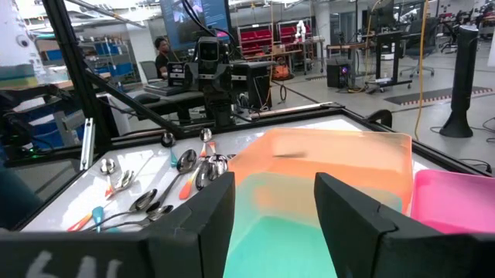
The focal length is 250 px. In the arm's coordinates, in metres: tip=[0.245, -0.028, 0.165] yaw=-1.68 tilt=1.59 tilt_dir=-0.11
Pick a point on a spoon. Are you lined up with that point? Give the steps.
Spoon: pixel (140, 205)
Going straight down, the gripper lands: below the picture
Gap right in the picture ≈ -0.200 m
Gap up in the picture ≈ 0.232 m
Picture right, in the arm's axes = (cos(yaw), sin(yaw)) = (cos(-1.68), sin(-1.68)) = (-0.109, -0.994)
Picture up, in the arm's axes = (-sin(yaw), cos(yaw)) = (0.994, -0.109)
Move = gap right * picture right + gap up * picture up = -0.200 * (-0.109, -0.994) + 0.232 * (0.994, -0.109) = (0.252, 0.174) m
Goal = tip + move = (0.245, -0.028) + (0.252, 0.174) = (0.497, 0.146) m
Distance to move = sqrt(0.252^2 + 0.174^2) = 0.306 m
Lined up (within 0.02 m)? 0.306 >= 0.02, so no
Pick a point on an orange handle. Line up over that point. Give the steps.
Orange handle: pixel (184, 193)
Going straight down, the gripper lands: below the picture
Gap right in the picture ≈ -0.142 m
Gap up in the picture ≈ 0.269 m
Picture right, in the arm's axes = (cos(yaw), sin(yaw)) = (cos(-1.68), sin(-1.68)) = (-0.109, -0.994)
Picture up, in the arm's axes = (-sin(yaw), cos(yaw)) = (0.994, -0.109)
Move = gap right * picture right + gap up * picture up = -0.142 * (-0.109, -0.994) + 0.269 * (0.994, -0.109) = (0.283, 0.112) m
Goal = tip + move = (0.245, -0.028) + (0.283, 0.112) = (0.528, 0.084) m
Distance to move = sqrt(0.283^2 + 0.112^2) = 0.304 m
Lined up before moving (within 0.02 m)? 0.304 >= 0.02, so no
